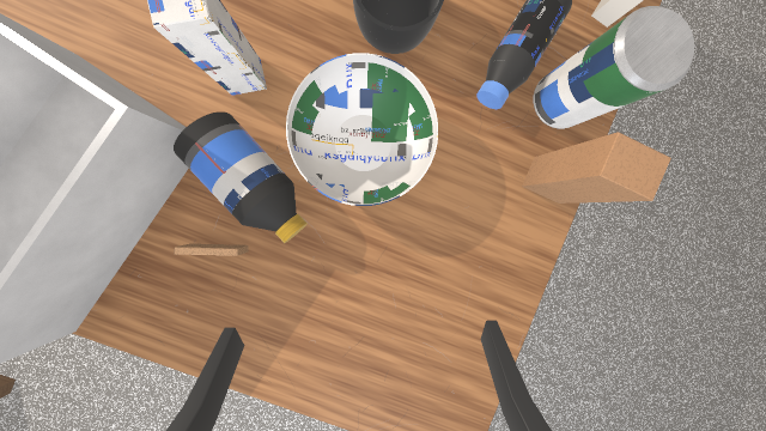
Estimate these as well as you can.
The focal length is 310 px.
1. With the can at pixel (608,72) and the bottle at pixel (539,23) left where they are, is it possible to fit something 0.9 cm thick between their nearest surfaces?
yes
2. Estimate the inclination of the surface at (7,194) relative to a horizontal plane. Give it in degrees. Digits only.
0
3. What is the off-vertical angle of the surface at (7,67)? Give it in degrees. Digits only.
0
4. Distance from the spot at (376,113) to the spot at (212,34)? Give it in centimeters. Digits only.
16.5
